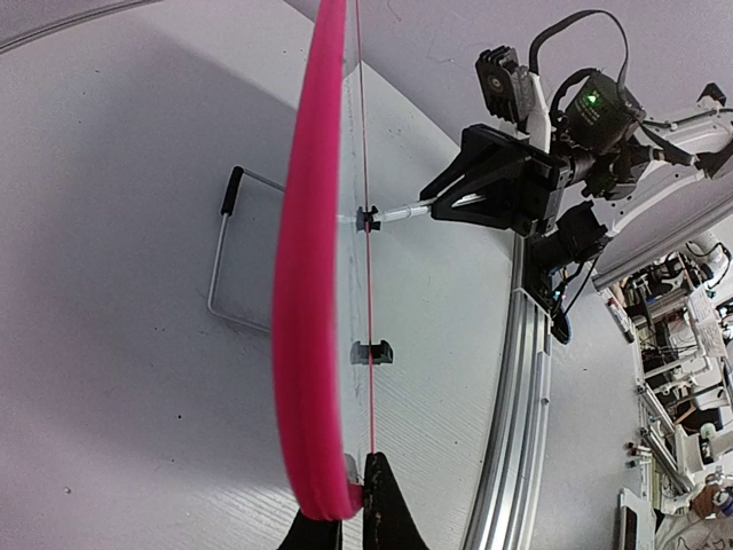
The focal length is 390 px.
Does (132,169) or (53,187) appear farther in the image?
(132,169)

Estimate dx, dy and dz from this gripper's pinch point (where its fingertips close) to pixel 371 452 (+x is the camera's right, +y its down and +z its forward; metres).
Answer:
(0.013, 0.108, 0.219)

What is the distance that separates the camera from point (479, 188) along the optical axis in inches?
10.83

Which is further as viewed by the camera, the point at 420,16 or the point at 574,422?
the point at 420,16

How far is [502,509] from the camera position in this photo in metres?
0.35

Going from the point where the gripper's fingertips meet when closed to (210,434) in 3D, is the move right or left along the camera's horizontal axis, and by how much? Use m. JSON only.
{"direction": "left", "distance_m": 0.105}

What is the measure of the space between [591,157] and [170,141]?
41.4 cm

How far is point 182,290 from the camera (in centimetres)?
28.8

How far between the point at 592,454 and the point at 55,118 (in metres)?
0.84

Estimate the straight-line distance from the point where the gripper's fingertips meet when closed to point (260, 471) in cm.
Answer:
20.1

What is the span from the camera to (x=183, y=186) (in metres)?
0.33

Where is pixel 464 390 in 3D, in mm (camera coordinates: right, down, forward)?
(122, 138, 414)

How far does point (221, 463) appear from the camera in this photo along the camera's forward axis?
24.2cm

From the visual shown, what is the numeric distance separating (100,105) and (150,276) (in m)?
0.20

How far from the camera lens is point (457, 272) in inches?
20.24

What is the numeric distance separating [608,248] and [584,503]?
577mm

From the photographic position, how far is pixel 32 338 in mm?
201

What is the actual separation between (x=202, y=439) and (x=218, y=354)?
0.07 meters

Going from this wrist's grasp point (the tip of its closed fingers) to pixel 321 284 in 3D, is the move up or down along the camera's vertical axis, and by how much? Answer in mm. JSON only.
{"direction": "up", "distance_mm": 50}

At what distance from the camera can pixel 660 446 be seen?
0.65 m

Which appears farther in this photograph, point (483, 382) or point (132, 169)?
point (483, 382)

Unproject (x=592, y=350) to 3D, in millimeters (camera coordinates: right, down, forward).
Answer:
(472, 164, 672)

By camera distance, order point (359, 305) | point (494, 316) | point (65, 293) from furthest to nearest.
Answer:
point (494, 316)
point (359, 305)
point (65, 293)

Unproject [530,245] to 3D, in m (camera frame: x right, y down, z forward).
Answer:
(0.317, -0.040, 0.662)

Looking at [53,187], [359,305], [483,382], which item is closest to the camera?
[53,187]

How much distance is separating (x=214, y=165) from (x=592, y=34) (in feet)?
2.22

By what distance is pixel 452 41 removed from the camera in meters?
0.64
